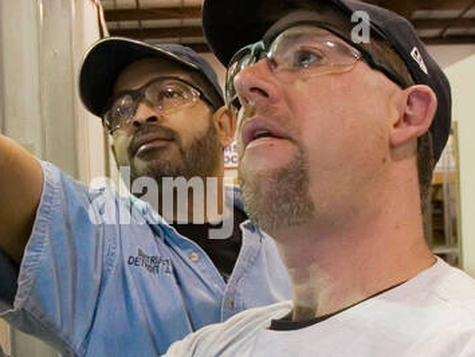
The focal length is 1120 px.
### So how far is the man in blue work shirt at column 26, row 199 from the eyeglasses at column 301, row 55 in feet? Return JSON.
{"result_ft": 1.1}

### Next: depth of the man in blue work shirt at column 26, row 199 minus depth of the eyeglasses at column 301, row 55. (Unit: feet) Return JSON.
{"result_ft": 0.7}

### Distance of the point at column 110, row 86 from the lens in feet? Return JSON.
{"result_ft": 4.9}

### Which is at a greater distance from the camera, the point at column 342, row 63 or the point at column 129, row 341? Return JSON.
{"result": "point at column 129, row 341"}

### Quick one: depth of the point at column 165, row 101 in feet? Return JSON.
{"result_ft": 4.8}

